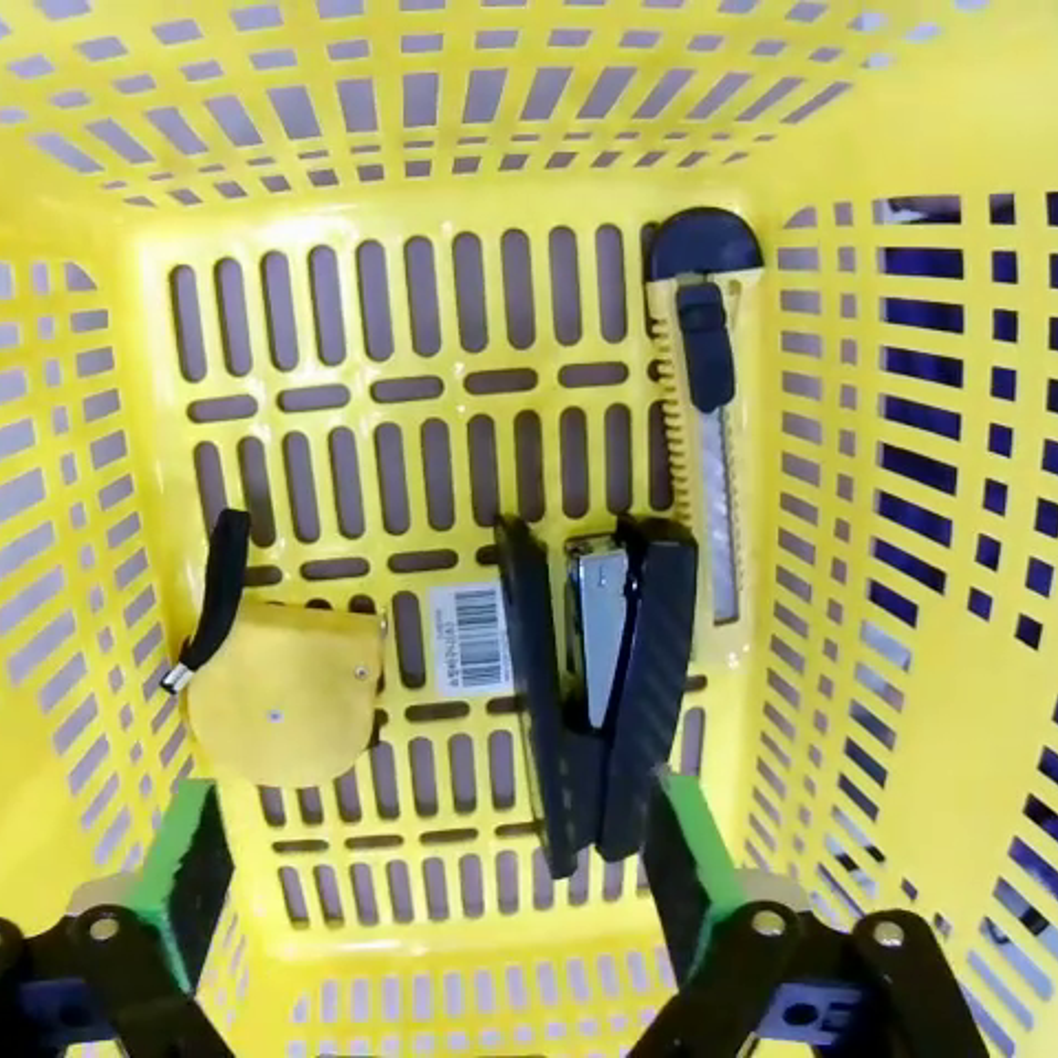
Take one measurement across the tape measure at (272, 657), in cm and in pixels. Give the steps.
Actual size ≈ 5.8 cm
Edges: (196, 632), (378, 693)
Apparent size = √((378 − 196)² + (693 − 632)²) = 192 px
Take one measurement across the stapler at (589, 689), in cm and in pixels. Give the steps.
Actual size ≈ 4.9 cm
Edges: (521, 698), (683, 678)
Apparent size = √((683 − 521)² + (698 − 678)²) = 163 px
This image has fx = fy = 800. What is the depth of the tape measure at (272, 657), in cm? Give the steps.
Distance = focal length × actual size / apparent size = 800 × 5.8 / 192 = 24.2 cm
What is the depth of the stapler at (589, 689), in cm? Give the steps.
Distance = focal length × actual size / apparent size = 800 × 4.9 / 163 = 24.0 cm
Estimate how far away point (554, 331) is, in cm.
22.7
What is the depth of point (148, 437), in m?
0.230
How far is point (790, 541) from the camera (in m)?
0.225
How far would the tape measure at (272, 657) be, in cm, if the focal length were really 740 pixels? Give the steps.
Distance = focal length × actual size / apparent size = 740 × 5.8 / 192 = 22.4 cm
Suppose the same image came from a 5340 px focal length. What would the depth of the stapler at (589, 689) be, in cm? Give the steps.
Distance = focal length × actual size / apparent size = 5340 × 4.9 / 163 = 160.5 cm
